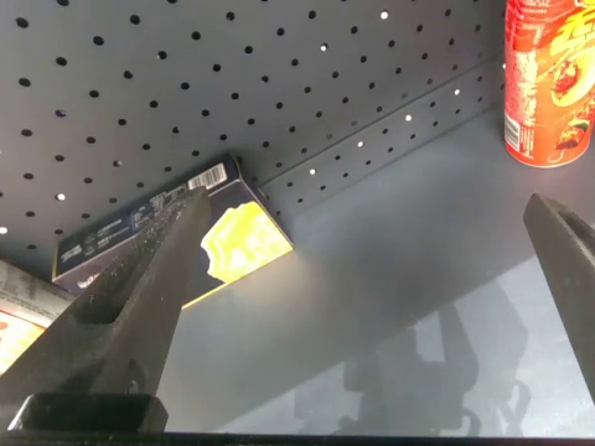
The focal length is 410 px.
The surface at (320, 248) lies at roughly 0.380m from the camera.
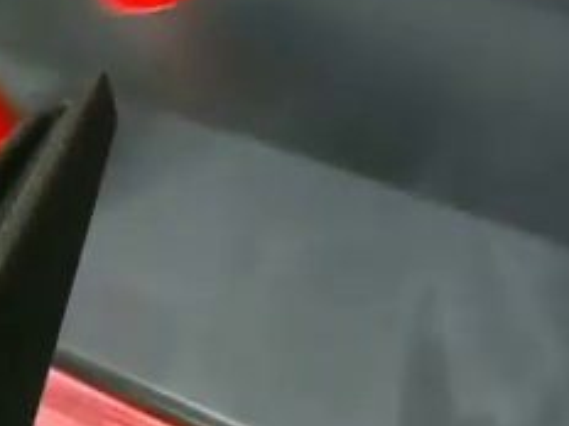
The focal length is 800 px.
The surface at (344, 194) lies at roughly 0.415m from the camera.
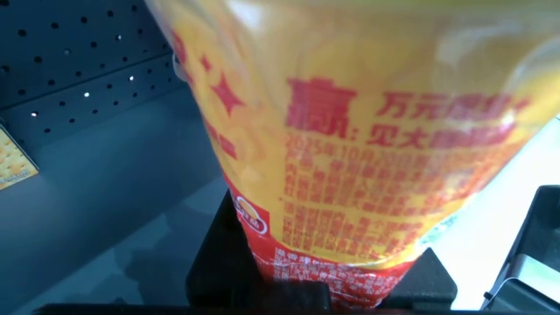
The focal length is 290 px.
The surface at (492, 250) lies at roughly 0.442m from the camera.
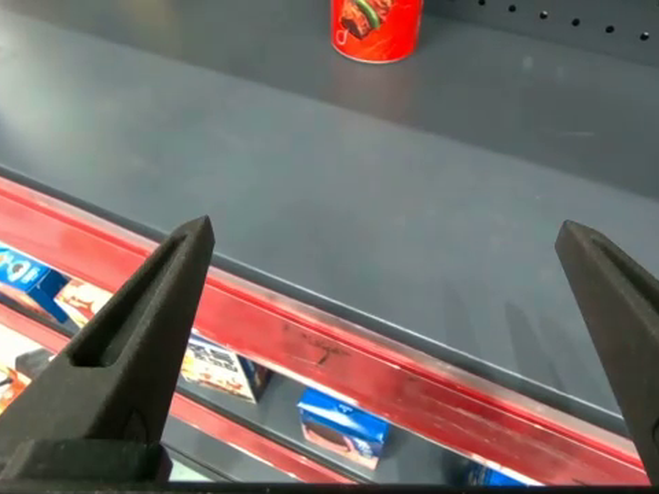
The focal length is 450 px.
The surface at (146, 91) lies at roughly 0.324m from the camera.
